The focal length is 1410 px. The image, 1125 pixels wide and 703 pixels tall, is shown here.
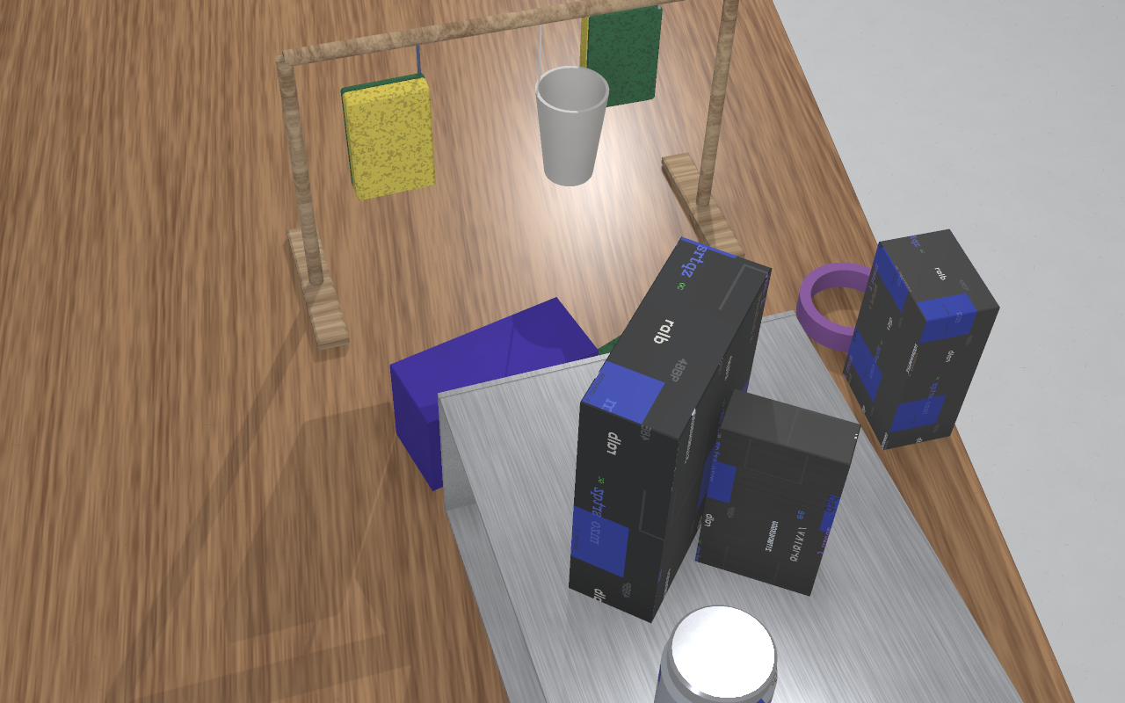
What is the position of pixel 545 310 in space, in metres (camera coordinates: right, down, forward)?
(-0.015, -0.036, 1.241)

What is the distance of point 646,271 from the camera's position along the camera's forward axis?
141.2 centimetres

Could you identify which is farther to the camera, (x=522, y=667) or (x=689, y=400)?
(x=522, y=667)

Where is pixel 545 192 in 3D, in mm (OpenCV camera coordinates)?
(-18, -168, 1484)

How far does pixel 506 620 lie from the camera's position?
3.747ft

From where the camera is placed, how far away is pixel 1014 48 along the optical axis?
3.026 metres

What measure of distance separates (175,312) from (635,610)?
24.15 inches

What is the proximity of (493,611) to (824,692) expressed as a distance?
311 mm

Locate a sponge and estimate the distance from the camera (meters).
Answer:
(389, 135), 1.237 meters

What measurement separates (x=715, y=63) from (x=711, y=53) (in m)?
0.334

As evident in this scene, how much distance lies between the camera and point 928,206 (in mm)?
2692

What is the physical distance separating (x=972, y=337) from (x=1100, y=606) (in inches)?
44.46

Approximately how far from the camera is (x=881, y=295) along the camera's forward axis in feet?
3.993

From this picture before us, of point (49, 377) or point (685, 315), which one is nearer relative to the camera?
point (685, 315)

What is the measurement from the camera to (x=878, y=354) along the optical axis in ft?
4.084

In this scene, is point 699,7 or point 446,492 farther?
point 699,7

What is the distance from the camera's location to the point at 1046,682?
44.33 inches

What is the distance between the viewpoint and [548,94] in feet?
4.233
